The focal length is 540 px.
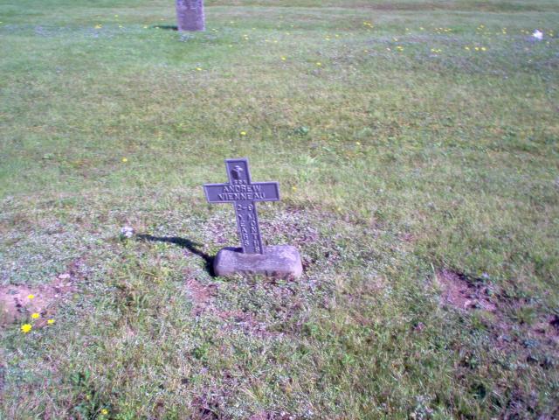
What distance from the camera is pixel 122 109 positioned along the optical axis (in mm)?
8336

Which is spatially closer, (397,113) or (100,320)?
(100,320)

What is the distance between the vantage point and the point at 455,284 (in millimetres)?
4062

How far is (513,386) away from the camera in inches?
121

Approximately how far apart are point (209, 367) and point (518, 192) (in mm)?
4004

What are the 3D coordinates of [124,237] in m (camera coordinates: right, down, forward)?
(-1.33, 0.24, 4.64)

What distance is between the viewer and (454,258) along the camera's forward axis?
434 centimetres

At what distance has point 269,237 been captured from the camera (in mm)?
4641

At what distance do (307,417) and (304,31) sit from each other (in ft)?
38.0

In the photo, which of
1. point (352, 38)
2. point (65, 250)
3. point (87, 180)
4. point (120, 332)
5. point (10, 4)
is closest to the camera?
point (120, 332)

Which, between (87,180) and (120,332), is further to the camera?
(87,180)

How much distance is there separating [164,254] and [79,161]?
3.10 metres

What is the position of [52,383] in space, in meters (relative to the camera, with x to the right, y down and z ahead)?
(-1.31, 1.00, 3.12)

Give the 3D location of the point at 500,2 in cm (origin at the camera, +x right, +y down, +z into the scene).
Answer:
(711, -668, 1744)

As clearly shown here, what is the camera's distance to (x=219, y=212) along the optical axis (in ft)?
17.0

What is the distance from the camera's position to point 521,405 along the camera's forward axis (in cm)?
296

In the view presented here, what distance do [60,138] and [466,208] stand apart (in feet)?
17.7

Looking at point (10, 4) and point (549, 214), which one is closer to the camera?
point (549, 214)

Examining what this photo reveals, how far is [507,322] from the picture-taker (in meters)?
3.62

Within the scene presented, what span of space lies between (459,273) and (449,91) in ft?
18.7

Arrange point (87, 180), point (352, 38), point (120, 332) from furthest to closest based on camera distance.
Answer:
point (352, 38) → point (87, 180) → point (120, 332)

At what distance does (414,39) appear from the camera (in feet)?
38.7

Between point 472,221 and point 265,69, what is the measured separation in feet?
19.8
